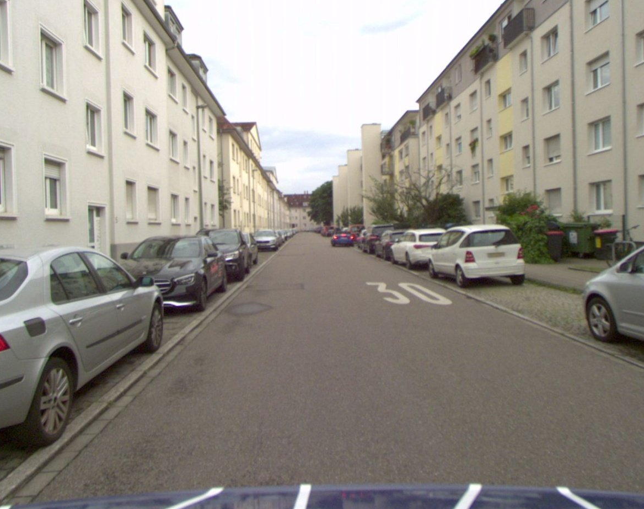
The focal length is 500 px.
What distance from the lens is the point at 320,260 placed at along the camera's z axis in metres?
24.6

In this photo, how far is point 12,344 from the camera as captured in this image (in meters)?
3.27

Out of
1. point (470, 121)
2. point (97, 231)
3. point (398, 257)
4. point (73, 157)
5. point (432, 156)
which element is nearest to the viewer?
point (73, 157)

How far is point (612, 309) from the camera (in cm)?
664

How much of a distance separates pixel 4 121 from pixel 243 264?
7.12 m

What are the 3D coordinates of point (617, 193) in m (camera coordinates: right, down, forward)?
(12.24, -2.57, 21.22)

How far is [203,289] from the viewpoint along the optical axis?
954cm

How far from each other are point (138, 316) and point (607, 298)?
5873 mm

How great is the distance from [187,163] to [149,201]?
8.50m

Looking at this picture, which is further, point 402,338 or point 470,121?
point 470,121

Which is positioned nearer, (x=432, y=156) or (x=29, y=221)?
(x=29, y=221)

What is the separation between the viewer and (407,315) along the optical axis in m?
9.48

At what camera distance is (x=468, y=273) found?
501 inches

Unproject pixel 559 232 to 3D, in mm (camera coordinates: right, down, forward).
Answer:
(8395, -797, 18146)

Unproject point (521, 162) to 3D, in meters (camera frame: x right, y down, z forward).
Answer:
(11.82, -5.51, 30.16)

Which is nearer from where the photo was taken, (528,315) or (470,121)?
(528,315)

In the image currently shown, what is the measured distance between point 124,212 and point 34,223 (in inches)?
226

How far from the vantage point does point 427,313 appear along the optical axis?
981 cm

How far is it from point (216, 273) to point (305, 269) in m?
9.07

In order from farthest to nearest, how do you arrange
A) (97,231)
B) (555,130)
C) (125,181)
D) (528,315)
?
(555,130)
(125,181)
(97,231)
(528,315)

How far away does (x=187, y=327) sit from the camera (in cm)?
861

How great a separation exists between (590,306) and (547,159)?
886 inches

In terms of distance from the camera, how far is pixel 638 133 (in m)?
19.7
